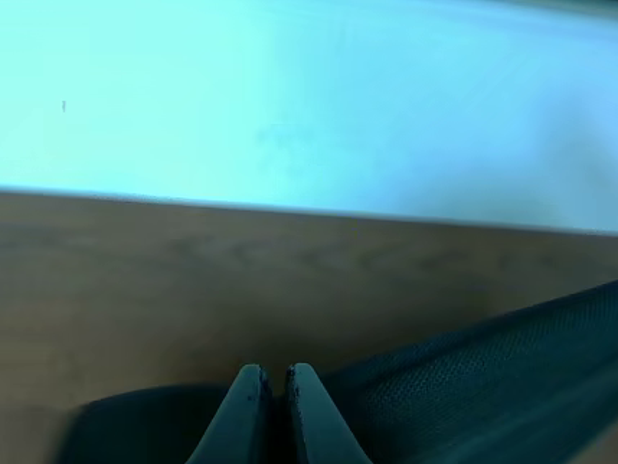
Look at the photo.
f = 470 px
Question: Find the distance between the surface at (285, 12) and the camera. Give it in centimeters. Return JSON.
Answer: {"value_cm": 56.5}

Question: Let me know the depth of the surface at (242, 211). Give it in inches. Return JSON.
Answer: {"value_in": 30.9}

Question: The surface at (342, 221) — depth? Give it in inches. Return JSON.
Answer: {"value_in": 32.0}

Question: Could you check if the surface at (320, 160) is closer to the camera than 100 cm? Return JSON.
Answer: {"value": true}

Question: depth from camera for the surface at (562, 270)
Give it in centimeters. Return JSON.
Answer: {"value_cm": 83.8}

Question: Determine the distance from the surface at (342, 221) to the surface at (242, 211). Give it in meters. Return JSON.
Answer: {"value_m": 0.171}

